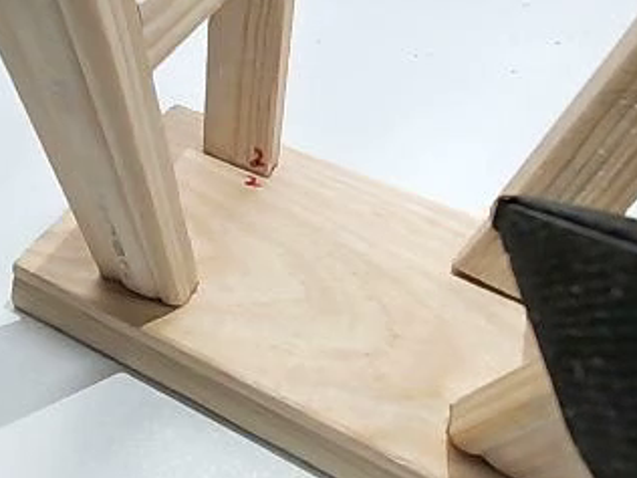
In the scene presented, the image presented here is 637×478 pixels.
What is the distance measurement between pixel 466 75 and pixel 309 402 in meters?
0.33

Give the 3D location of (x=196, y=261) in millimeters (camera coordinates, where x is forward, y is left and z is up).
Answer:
(245, 50, -9)

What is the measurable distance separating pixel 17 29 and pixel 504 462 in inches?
7.30

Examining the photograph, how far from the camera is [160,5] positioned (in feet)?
0.48

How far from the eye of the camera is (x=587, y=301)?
3.27 inches

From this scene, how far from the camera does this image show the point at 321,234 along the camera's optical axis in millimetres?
275

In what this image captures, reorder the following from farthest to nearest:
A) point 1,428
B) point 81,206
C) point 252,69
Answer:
point 252,69
point 1,428
point 81,206

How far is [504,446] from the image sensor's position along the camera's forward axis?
0.659 feet

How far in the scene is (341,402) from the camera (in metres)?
0.21

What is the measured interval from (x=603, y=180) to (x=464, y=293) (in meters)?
0.07

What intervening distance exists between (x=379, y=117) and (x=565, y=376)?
32.8 cm

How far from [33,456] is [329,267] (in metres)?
0.13

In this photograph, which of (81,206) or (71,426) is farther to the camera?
(71,426)

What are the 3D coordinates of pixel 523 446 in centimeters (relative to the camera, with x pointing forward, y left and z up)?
(19.6, -5.7, -5.9)

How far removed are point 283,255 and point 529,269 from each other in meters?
0.17

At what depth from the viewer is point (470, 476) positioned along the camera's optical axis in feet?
0.69

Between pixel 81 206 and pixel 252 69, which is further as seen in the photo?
pixel 252 69

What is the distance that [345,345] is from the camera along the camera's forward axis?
0.766ft

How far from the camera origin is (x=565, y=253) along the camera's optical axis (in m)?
0.09

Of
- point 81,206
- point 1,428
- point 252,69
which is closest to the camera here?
point 81,206

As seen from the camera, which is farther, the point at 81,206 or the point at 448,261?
the point at 448,261

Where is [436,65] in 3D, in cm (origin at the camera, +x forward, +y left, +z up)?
(46.8, -8.6, 13.0)

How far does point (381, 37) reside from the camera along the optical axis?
1.585 ft
